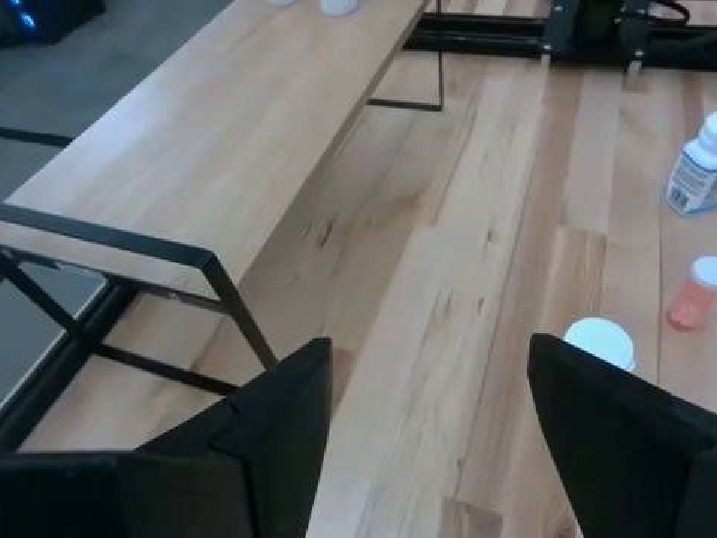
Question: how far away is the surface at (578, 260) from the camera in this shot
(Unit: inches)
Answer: 16in

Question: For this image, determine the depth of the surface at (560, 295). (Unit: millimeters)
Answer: 396mm

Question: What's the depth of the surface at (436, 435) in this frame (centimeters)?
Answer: 34cm

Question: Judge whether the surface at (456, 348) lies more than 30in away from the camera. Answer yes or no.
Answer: no

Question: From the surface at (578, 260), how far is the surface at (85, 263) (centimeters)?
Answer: 37cm

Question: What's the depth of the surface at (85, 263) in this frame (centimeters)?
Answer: 28cm

